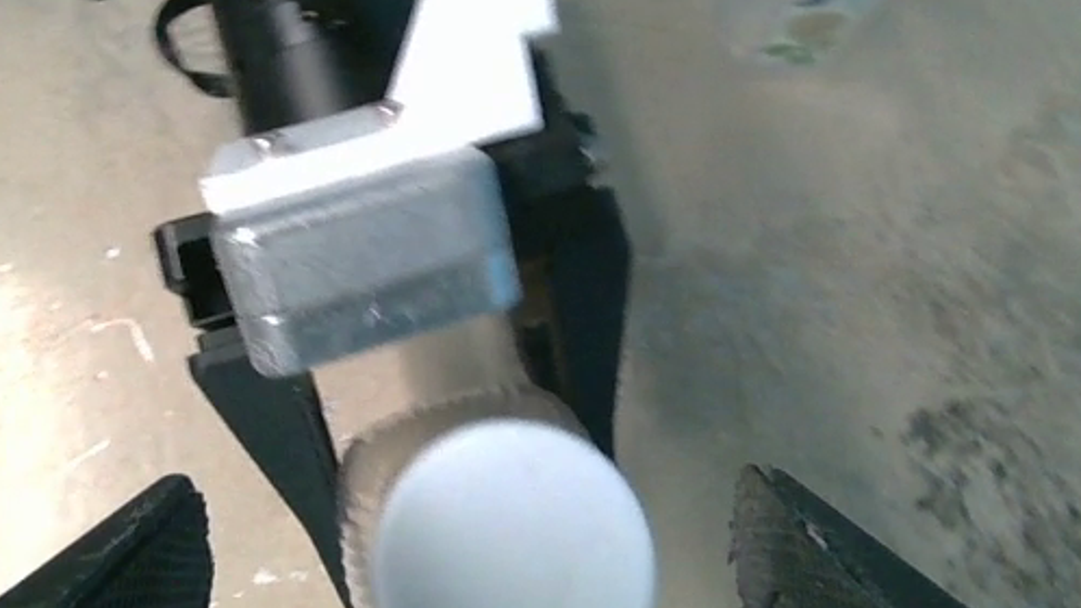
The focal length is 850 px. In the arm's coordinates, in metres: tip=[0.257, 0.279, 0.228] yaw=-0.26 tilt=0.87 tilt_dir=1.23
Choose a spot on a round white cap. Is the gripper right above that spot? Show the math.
Round white cap: pixel (513, 552)
Spot straight below the gripper: (458, 526)
Offset right in the picture ≈ 0.007 m
Offset up in the picture ≈ -0.003 m
Picture right, in the arm's axes = (cos(yaw), sin(yaw)) = (cos(-0.26), sin(-0.26)) = (0.966, -0.257)
Picture up, in the arm's axes = (-sin(yaw), cos(yaw)) = (0.257, 0.966)
Move = offset right × picture right + offset up × picture up = 0.007 × (0.966, -0.257) + (-0.003) × (0.257, 0.966) = (0.006, -0.005) m
Target = tip + move = (0.257, 0.279) + (0.006, -0.005) = (0.263, 0.274) m
Distance to move = √(0.006² + (-0.005)²) = 0.008 m
Lined up (within 0.02 m)? 0.008 < 0.02, so yes
